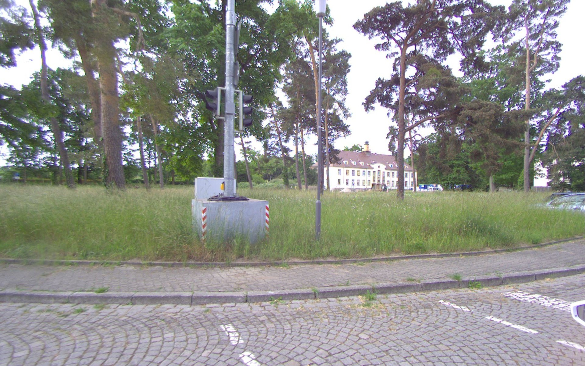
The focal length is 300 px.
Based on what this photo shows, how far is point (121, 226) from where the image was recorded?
6236 mm

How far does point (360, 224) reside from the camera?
7136 millimetres

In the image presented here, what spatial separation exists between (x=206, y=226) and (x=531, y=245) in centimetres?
809

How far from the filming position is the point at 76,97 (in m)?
7.71

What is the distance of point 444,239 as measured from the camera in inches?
275

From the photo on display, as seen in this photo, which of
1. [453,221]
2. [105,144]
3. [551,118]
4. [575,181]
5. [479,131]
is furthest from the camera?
[575,181]

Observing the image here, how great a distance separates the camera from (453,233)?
7254 millimetres

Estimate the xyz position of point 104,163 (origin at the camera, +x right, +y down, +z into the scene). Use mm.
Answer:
(-6809, -758, 10764)

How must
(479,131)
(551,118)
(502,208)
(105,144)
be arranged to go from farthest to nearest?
(551,118) → (479,131) → (105,144) → (502,208)

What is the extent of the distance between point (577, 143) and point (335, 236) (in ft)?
244

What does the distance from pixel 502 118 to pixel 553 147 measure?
167 ft

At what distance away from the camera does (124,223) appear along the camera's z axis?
6.50 m

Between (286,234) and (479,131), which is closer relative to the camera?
(286,234)

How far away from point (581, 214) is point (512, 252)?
6468 mm

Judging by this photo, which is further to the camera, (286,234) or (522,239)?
(522,239)

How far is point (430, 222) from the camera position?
7.46 m

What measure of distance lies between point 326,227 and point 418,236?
2.25 metres

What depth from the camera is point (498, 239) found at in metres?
7.40

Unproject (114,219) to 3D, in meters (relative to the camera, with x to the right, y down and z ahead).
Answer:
(-4.00, 0.72, 6.64)

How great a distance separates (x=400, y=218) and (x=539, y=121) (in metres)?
59.6

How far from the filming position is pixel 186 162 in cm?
1999

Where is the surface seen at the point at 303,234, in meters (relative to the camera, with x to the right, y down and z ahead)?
(0.19, 1.02, 6.46)

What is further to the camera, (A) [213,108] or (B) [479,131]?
(B) [479,131]
